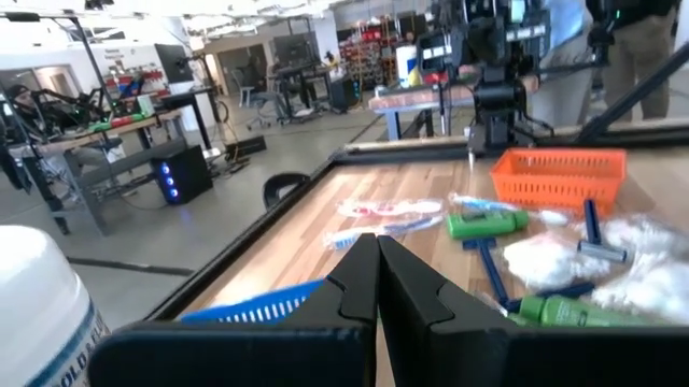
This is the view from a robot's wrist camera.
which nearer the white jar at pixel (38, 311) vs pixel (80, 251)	the white jar at pixel (38, 311)
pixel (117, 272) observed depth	244 cm
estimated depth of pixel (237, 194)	352 cm
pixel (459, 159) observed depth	75 cm
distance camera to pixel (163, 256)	254 cm
